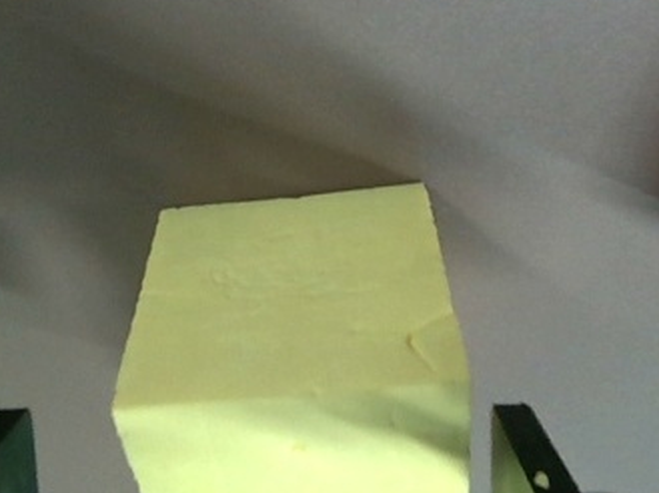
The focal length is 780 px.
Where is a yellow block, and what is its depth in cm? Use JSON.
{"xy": [293, 381], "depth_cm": 12.8}
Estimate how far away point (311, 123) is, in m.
0.167
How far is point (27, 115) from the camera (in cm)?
16.6
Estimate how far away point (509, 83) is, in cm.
16.2
